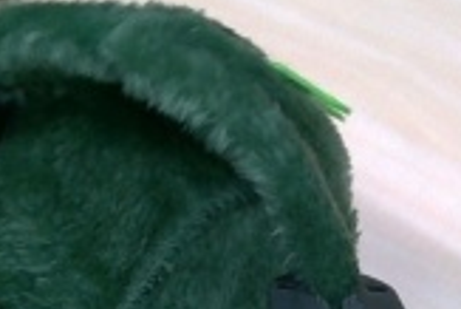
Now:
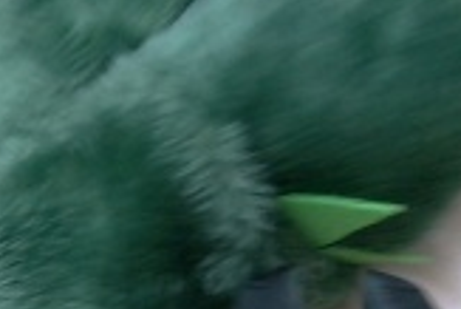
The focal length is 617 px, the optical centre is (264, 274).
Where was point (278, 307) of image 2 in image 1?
on the gripper
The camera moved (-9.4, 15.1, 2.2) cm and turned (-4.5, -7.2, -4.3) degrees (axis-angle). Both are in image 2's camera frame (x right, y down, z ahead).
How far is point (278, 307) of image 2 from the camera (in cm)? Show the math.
Match in image 1: it moves with the camera, so can't triangulate
Depth ~ 8.9 cm
